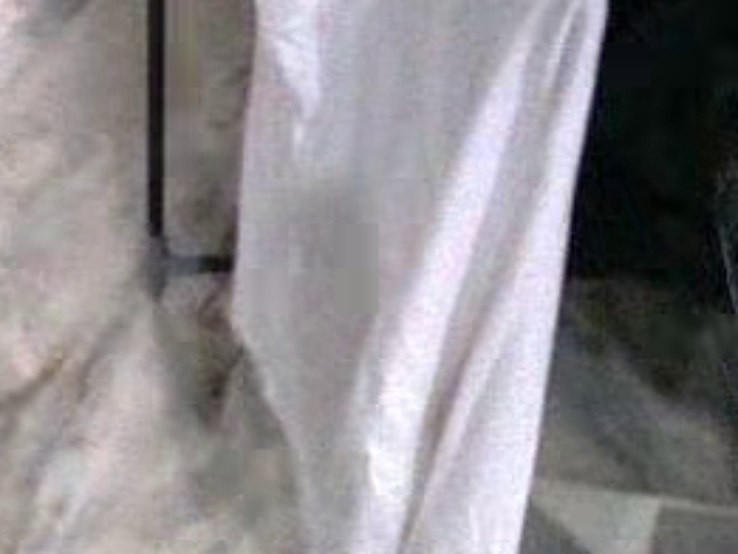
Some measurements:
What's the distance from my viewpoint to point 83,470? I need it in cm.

103.3 centimetres from the camera.

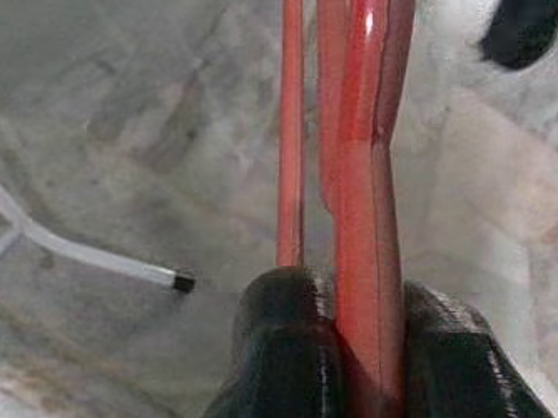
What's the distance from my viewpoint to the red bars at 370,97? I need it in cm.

8.5 centimetres from the camera.

